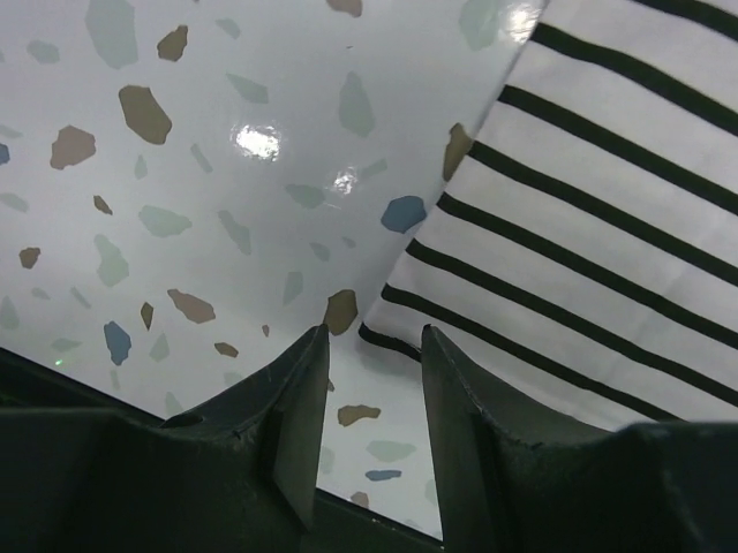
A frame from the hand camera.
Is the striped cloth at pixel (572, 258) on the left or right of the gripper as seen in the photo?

Right

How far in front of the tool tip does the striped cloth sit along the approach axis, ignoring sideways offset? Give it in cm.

2.3 centimeters

